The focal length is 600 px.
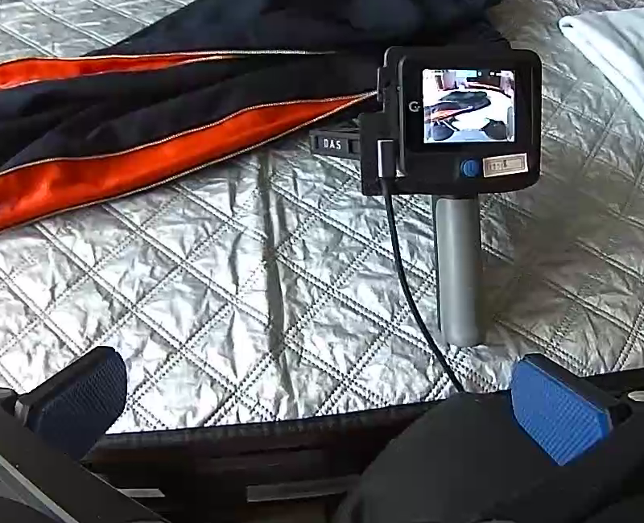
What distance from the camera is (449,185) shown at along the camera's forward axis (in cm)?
34.9

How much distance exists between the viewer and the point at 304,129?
512 mm

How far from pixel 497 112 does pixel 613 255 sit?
0.185 metres

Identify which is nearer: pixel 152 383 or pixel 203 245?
pixel 152 383

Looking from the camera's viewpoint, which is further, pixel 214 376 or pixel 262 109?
pixel 262 109

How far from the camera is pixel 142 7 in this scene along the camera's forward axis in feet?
2.072

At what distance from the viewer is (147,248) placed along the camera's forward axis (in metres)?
0.441

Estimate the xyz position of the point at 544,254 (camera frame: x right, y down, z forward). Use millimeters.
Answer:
(171, -4, 441)

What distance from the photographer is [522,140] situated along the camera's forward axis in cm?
34.2

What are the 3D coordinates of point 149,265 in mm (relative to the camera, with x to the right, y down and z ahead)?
(-127, 4, 433)

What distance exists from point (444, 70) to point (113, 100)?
31.0 cm

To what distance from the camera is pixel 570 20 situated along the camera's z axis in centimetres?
59.5

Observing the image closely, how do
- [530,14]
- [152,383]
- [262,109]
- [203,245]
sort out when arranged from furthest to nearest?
[530,14] > [262,109] > [203,245] > [152,383]

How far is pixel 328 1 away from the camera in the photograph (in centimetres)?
57.1

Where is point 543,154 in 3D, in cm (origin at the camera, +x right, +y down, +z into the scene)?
(19.6, -9.2, 50.0)

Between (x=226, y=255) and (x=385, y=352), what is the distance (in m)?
0.135

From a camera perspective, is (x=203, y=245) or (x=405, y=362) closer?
(x=405, y=362)

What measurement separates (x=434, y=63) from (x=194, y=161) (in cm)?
22.6

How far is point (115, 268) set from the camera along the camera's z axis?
0.430 m

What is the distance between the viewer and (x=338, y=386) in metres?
0.383

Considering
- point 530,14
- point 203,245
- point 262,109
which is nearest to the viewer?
point 203,245

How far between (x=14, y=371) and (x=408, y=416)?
27.1 centimetres

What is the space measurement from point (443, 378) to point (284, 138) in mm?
245
